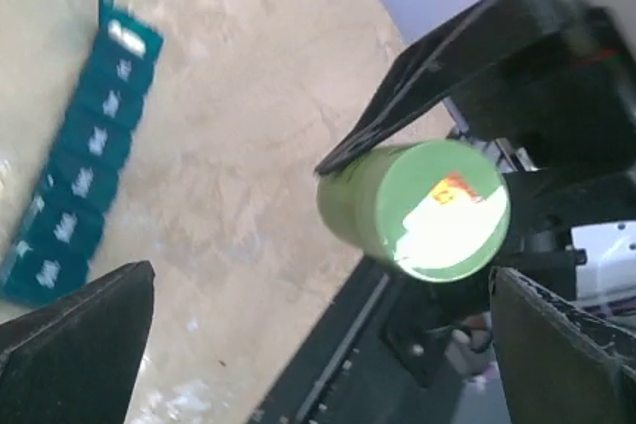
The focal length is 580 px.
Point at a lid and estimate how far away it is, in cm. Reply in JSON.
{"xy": [440, 207], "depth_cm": 19.9}
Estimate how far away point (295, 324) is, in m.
0.428
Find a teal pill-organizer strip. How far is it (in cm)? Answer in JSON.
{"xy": [43, 266], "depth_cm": 28.8}
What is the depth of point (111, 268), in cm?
33.9
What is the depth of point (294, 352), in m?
0.418
